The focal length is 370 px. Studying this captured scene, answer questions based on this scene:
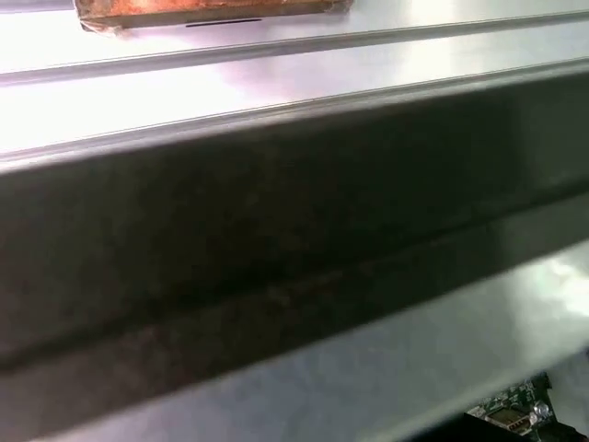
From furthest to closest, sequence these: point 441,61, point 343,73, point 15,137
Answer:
1. point 441,61
2. point 343,73
3. point 15,137

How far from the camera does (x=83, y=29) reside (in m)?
0.186

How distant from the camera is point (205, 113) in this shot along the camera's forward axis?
19.8 centimetres

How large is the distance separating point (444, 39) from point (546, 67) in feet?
0.287

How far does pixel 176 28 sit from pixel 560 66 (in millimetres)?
277

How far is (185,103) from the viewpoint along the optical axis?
0.196 metres

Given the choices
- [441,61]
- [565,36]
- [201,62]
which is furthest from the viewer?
[565,36]

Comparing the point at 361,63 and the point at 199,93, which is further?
the point at 361,63

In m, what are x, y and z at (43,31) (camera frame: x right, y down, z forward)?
(-0.125, -0.097, 0.181)

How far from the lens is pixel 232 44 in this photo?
208 millimetres

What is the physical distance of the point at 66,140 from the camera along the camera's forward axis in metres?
0.177

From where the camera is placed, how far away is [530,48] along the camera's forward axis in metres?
0.269

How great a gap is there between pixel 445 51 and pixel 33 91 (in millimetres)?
248

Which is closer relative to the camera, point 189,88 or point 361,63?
point 189,88

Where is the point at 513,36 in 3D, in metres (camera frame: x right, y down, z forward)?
(0.164, -0.139, 0.267)

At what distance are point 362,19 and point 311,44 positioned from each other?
0.042m

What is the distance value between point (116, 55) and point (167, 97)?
0.106 feet

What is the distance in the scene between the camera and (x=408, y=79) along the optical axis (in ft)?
0.776

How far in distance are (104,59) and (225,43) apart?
0.065 metres

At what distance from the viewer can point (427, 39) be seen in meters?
0.246

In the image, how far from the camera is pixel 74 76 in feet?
0.596

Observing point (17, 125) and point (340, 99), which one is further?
point (340, 99)

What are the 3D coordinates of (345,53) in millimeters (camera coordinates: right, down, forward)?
(33, -107, 227)
